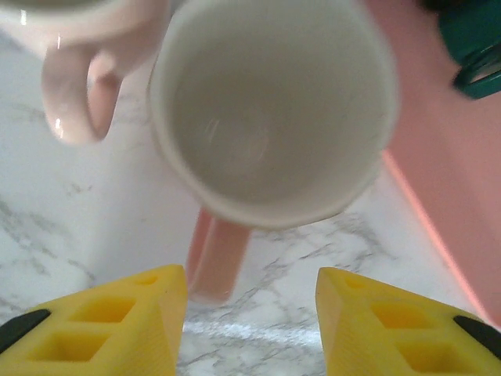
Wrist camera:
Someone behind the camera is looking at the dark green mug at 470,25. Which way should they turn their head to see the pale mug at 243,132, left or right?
left

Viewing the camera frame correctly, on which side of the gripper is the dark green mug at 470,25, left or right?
right

